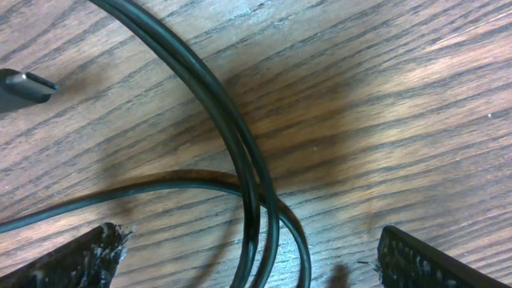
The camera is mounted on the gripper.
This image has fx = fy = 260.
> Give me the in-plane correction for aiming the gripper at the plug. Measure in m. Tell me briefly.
Translate 0.070 meters to the left and 0.053 meters up.
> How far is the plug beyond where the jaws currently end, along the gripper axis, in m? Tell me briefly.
That'd be 0.007 meters.
